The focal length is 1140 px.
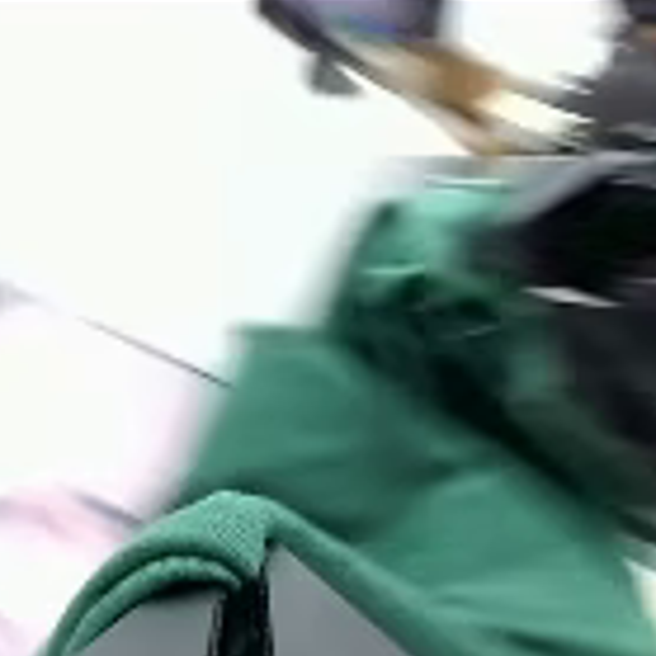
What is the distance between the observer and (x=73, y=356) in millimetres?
1379

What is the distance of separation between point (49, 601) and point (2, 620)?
0.048 meters

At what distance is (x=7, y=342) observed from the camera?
4.518 ft

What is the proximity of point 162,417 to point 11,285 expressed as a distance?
35.1 centimetres

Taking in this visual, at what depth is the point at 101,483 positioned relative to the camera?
1.173m

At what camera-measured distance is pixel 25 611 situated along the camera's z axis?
99.6cm

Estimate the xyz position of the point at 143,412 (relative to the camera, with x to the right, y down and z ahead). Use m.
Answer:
(-0.213, 0.098, 1.301)

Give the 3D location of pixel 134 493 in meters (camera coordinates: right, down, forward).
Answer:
(-0.202, 0.173, 1.170)

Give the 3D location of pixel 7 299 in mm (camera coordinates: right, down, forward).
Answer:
(-422, -38, 1472)

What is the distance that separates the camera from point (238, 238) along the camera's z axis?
178.7 centimetres

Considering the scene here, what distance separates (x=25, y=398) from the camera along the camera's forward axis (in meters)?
1.280

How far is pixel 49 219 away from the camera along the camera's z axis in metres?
1.715

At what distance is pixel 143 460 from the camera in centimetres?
122.4

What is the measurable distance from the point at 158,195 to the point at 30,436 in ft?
2.411

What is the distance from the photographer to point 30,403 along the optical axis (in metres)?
1.275
